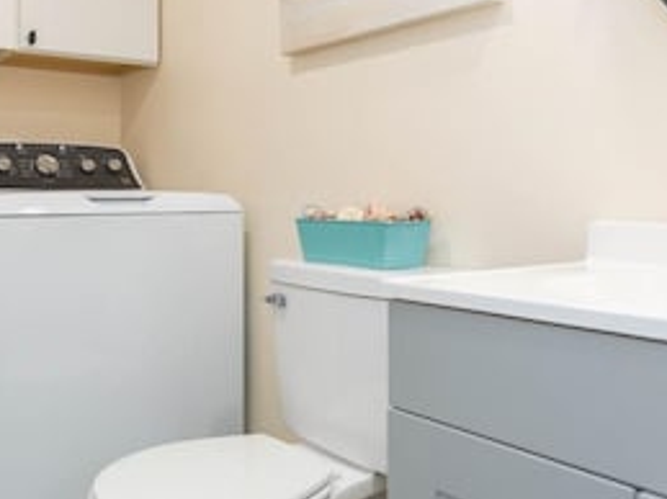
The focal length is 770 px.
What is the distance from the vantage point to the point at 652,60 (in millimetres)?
1322

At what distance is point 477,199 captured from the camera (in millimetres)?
1595

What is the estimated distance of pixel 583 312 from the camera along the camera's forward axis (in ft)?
2.92

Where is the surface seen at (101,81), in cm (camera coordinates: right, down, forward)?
(-86, -63, 273)

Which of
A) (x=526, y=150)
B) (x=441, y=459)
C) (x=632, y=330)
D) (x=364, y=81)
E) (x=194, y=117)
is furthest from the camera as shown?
(x=194, y=117)

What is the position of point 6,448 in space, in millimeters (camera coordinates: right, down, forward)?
(-767, 465, 1759)

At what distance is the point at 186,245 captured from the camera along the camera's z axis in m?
2.03

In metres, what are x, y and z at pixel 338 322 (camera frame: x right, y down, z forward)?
(0.00, 0.14, 1.56)

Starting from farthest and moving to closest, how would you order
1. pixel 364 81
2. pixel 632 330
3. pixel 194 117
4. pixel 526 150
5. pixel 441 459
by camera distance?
pixel 194 117 > pixel 364 81 > pixel 526 150 > pixel 441 459 > pixel 632 330

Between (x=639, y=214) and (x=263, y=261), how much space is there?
106cm

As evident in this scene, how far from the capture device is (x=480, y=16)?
1.56 metres

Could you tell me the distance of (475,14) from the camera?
1569 mm

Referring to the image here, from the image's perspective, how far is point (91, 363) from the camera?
188cm

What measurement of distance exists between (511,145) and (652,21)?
12.9 inches

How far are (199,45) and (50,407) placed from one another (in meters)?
1.18

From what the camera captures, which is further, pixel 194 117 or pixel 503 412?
pixel 194 117

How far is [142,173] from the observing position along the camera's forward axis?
2.65 m

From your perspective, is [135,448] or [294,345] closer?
[294,345]

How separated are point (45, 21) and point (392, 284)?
1.69 m

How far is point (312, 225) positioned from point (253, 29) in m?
0.72

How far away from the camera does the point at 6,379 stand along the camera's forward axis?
5.74 feet

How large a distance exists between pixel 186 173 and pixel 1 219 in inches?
31.1

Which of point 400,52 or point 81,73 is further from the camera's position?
point 81,73
